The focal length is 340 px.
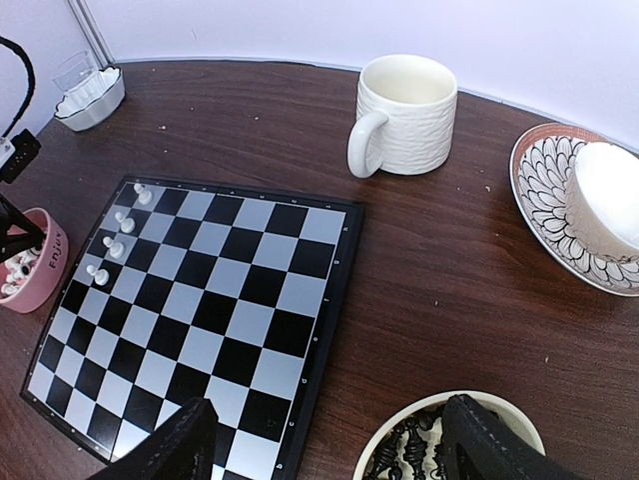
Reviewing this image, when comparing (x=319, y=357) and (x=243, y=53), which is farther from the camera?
(x=243, y=53)

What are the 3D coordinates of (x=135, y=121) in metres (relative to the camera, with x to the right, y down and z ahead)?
(-0.287, -0.175, 0.438)

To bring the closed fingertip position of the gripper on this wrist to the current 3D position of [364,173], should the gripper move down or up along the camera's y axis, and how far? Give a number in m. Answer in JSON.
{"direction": "up", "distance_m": 0.112}

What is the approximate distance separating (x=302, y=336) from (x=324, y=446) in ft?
0.273

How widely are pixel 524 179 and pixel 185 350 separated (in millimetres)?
341

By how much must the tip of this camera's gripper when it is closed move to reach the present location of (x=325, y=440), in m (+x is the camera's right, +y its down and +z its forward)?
(-0.001, 0.089, 0.119)

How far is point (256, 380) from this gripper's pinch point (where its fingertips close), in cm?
14.8

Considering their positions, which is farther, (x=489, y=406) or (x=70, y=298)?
(x=70, y=298)

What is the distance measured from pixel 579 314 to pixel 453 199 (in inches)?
6.41

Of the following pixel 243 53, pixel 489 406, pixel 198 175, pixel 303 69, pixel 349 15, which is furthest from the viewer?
pixel 243 53

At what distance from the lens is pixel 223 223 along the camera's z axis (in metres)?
0.297

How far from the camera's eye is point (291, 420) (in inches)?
8.13

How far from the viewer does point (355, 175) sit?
30.4cm

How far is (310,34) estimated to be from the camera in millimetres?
443

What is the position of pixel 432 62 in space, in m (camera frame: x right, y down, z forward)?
(0.106, -0.171, 0.291)

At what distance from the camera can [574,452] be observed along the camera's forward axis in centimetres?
17.6

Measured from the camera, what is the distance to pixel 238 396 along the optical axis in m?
0.217

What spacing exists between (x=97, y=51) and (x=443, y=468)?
37.15 inches

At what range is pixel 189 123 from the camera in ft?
1.351

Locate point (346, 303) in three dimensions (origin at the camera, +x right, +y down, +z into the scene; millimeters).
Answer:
(18, 52, 265)

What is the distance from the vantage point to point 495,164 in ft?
1.081

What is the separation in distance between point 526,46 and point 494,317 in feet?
1.106

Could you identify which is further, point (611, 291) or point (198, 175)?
point (198, 175)

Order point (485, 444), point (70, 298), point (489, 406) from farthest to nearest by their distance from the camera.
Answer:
point (70, 298), point (489, 406), point (485, 444)

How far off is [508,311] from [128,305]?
32.6cm

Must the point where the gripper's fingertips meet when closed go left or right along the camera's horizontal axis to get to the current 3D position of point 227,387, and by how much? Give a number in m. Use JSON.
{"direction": "left", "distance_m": 0.072}

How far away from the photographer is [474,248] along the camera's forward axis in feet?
0.917
